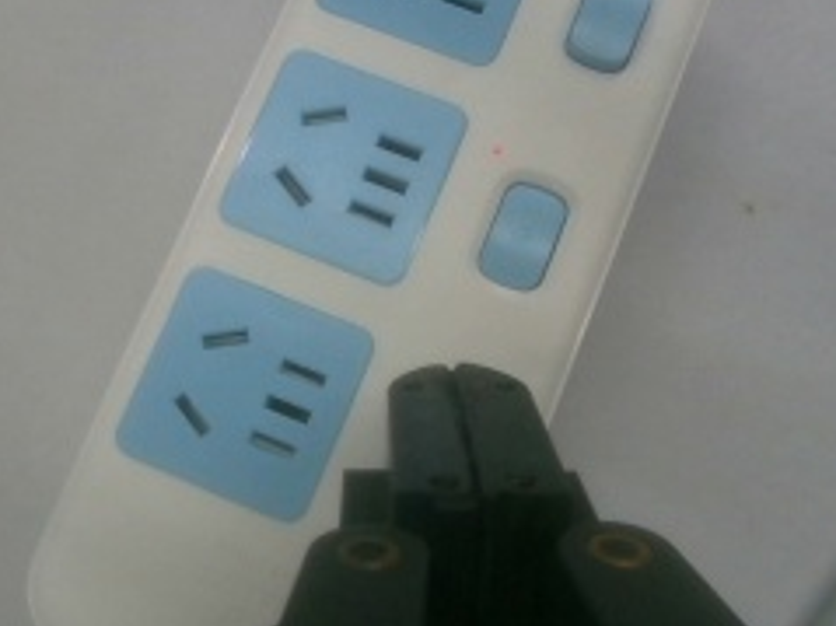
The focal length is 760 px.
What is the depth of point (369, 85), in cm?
13.2
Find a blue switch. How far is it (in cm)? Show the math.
Position in the image: (526, 229)
Edges: (505, 286), (541, 187)
Size in pixels = sqrt((541 - 505)^2 + (286 - 187)^2) = 105 px
Real size: about 1.8 cm
Distance from the camera = focal length * real size / size in pixels = 760 * 1.8 / 105 = 13.0 cm
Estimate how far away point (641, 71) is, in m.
0.132
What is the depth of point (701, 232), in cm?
15.9
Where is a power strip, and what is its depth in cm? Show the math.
Position in the image: (414, 208)
Edges: (193, 211), (562, 380)
Size in pixels = sqrt((562 - 193)^2 + (380 - 211)^2) = 406 px
Real size: about 6.8 cm
Distance from the camera = focal length * real size / size in pixels = 760 * 6.8 / 406 = 12.7 cm
